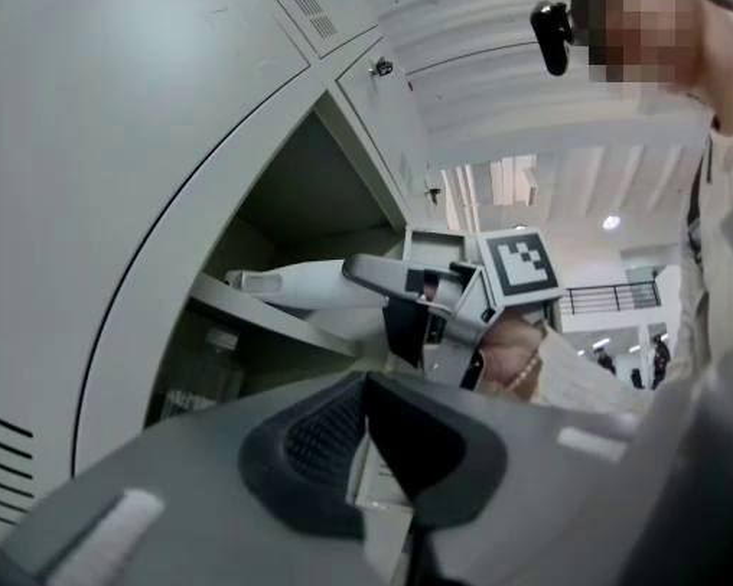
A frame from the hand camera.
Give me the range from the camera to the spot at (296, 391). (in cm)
approximately 8.6 cm
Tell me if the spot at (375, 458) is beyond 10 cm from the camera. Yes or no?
yes
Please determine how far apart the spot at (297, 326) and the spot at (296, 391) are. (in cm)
approximately 14.4 cm
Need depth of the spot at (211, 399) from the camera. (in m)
approximately 0.210 m
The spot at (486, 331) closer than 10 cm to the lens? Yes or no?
no
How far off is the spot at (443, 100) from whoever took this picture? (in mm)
approximately 1122 mm
